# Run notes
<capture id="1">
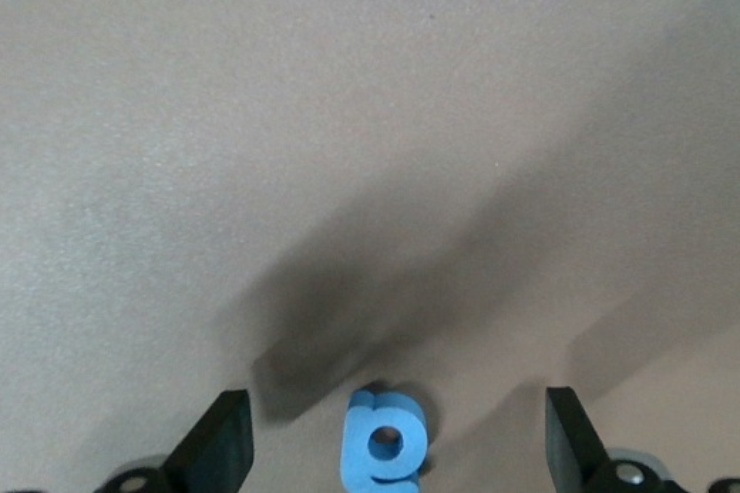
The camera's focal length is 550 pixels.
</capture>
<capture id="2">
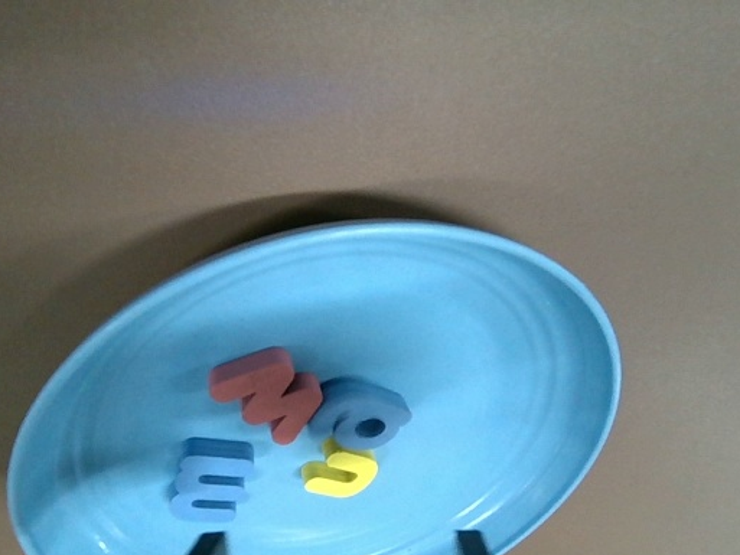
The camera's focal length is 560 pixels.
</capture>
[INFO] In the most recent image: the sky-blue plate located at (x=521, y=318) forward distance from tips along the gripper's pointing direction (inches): 1.1
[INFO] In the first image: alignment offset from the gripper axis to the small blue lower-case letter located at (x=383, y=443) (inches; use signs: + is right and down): (-0.2, +0.4)
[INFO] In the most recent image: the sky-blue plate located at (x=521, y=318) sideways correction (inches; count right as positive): +2.3
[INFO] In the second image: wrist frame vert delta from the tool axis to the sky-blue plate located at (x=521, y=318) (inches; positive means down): -2.6
